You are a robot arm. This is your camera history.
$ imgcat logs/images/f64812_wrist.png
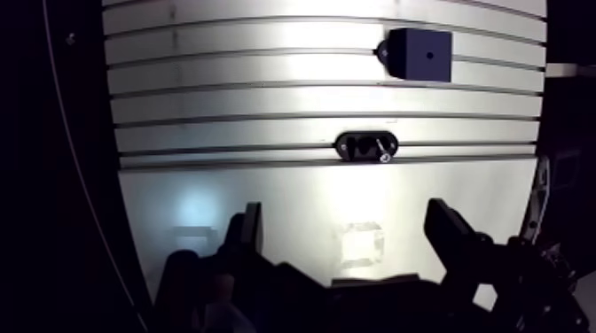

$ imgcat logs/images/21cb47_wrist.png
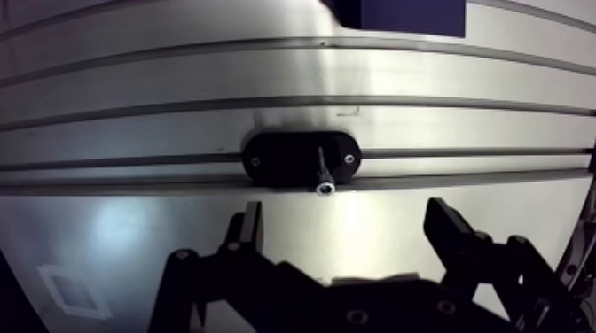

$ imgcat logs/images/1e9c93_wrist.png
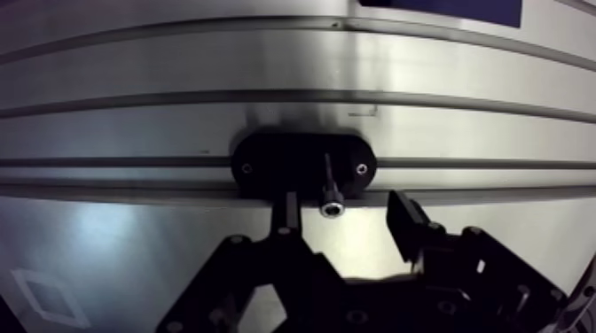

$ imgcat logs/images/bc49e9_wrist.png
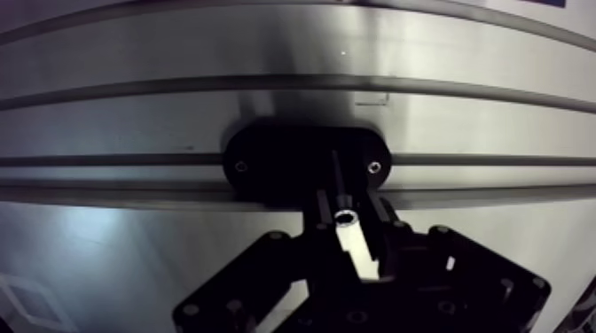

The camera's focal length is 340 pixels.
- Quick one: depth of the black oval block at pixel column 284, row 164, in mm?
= 204
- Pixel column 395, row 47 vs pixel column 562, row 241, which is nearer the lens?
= pixel column 395, row 47
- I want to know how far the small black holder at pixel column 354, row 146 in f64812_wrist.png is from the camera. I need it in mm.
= 527
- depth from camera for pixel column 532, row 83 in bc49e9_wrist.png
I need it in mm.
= 183
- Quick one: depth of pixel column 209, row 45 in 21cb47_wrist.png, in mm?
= 265
